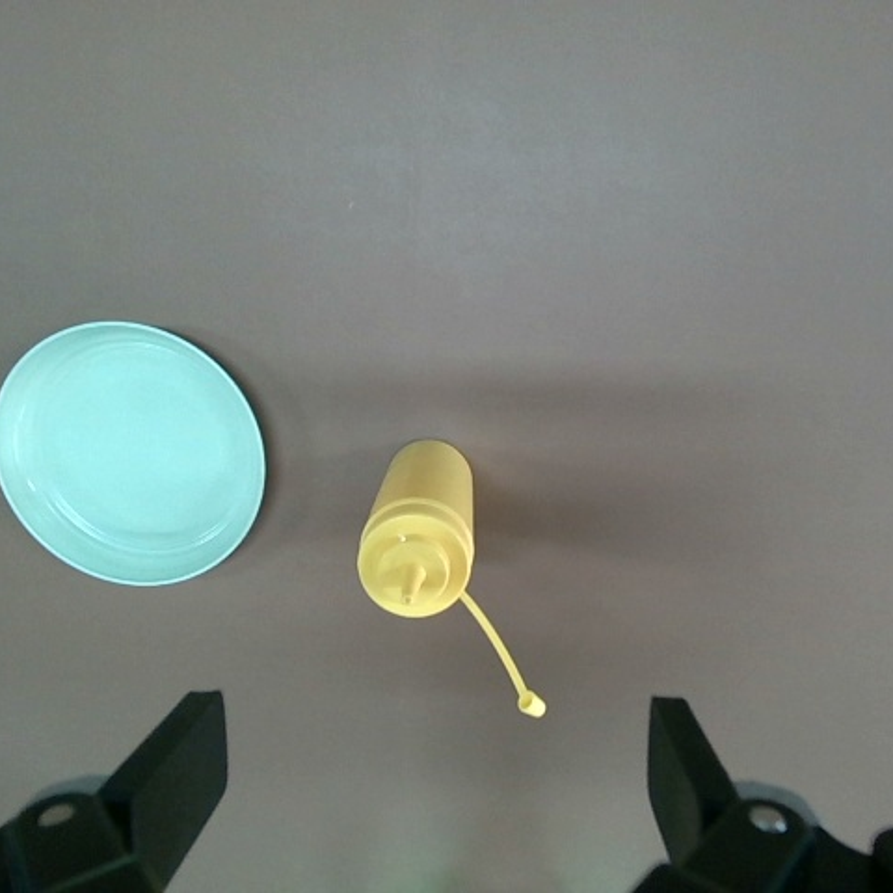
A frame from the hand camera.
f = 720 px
- Splitting the photo down the middle, which half would be wrong to throw away if the mint-green plate at pixel (125,441) is needed, right or left? Return JSON.
- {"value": "left"}
- To centre the mint-green plate at pixel (125,441) in the shot, which way should the camera pan, left or right? Return JSON.
- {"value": "left"}
